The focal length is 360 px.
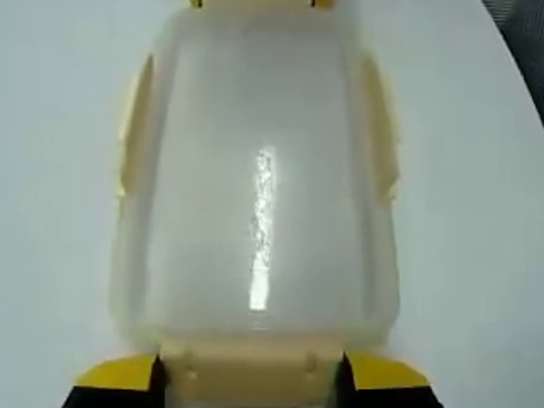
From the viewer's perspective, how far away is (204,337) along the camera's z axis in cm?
12.8

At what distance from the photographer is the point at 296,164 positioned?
0.149m

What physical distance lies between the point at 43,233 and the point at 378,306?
153 millimetres

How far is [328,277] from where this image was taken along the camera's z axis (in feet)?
0.459

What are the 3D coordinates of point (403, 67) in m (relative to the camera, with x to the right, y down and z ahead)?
(0.076, -0.078, 0.186)

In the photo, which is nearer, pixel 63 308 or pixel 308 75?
pixel 63 308

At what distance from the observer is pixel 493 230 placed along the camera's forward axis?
151 mm

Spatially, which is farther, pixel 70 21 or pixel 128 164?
pixel 70 21

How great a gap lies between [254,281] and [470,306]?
95 millimetres

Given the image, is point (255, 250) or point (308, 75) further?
point (308, 75)

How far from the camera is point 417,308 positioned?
13.8 cm

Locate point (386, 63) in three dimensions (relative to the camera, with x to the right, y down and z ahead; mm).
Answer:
(65, -79, 186)

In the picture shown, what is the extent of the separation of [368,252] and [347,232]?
1.2 cm

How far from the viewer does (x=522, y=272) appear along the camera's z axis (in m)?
0.143

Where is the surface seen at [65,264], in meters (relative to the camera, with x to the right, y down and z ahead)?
(-0.092, 0.028, 0.141)

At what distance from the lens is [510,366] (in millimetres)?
126

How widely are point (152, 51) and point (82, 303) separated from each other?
0.137 meters

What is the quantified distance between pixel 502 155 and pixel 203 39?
17.5cm

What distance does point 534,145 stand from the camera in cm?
17.0

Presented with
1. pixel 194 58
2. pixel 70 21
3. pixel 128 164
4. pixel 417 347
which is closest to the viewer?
pixel 417 347

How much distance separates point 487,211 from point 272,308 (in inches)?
4.42

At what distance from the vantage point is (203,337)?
0.128 m

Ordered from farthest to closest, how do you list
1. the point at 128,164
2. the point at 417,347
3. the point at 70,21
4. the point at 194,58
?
1. the point at 70,21
2. the point at 194,58
3. the point at 128,164
4. the point at 417,347
